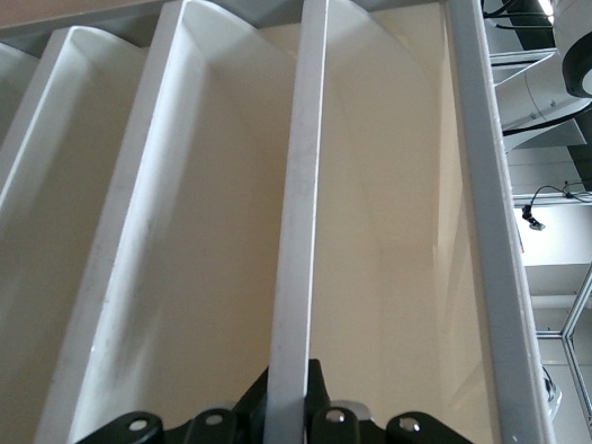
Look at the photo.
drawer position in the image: (294, 282)
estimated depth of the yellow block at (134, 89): Not in frame.
